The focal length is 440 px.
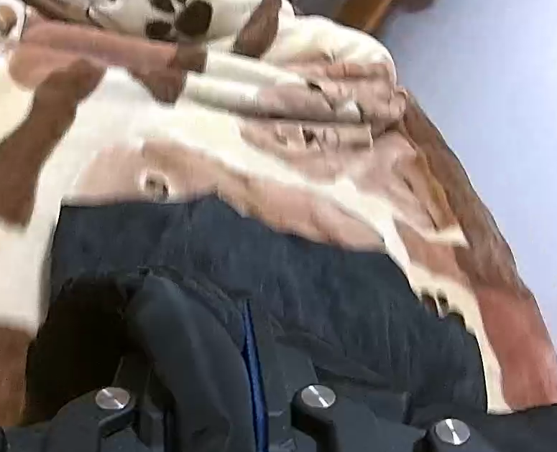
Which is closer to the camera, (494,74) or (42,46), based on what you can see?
(42,46)

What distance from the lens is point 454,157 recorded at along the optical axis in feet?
3.846

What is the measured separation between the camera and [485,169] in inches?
72.01

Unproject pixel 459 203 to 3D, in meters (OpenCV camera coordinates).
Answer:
(0.414, -0.046, 0.948)

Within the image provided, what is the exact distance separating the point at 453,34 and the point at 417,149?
4.999 feet

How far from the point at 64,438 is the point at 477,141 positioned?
212.8cm

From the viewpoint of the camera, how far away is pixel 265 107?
76.9cm

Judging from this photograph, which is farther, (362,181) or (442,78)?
(442,78)

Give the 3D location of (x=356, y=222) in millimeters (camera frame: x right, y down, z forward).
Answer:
(127, -5, 708)

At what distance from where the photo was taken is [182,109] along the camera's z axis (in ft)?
2.151

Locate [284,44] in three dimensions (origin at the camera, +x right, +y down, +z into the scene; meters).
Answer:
(0.021, -0.367, 0.850)

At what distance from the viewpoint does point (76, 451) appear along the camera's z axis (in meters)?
0.061

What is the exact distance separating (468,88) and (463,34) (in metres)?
0.360

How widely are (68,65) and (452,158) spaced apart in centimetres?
98.5

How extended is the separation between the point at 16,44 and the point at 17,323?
0.439m

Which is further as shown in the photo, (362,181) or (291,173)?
(362,181)

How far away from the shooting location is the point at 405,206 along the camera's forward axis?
86.4 centimetres

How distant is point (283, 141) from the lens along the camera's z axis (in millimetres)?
768

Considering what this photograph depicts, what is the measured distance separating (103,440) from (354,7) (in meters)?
3.219

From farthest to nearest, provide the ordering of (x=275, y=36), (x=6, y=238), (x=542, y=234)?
1. (x=542, y=234)
2. (x=275, y=36)
3. (x=6, y=238)

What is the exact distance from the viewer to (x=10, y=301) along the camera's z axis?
0.308m

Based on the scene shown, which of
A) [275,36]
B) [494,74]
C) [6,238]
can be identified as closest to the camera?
[6,238]

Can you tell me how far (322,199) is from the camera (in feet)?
2.272
